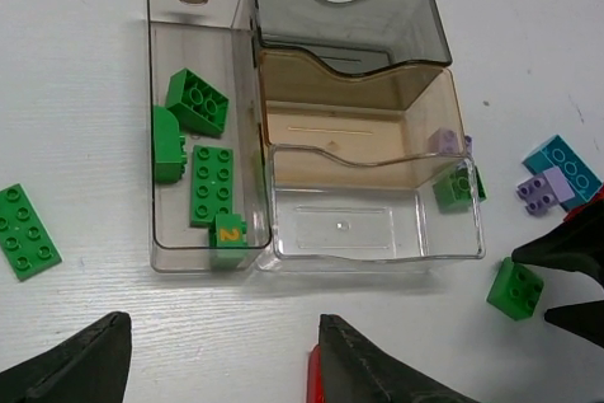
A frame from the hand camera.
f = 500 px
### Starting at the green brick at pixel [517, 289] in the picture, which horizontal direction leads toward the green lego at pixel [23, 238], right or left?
Left.

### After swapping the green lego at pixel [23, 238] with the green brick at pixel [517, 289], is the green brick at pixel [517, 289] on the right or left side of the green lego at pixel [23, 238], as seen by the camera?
Left.

